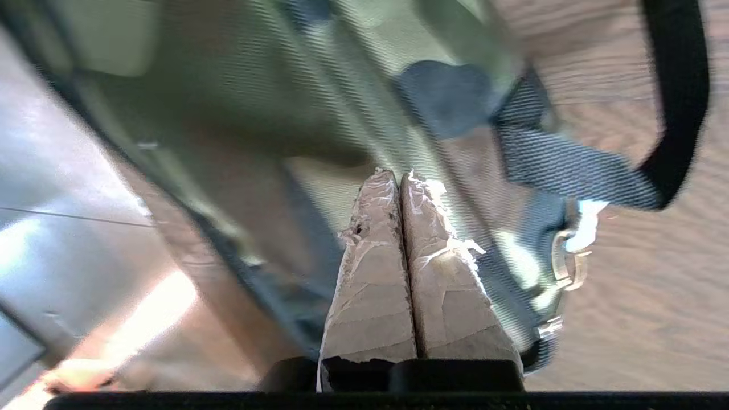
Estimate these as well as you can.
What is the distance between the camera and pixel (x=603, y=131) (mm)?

267 mm

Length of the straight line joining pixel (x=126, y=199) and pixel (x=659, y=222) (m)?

0.705 m

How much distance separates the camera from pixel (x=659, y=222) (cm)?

27.7 cm

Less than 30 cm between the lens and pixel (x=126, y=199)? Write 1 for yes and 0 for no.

0

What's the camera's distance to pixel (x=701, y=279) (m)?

0.289 m

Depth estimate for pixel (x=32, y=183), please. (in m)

0.734 m

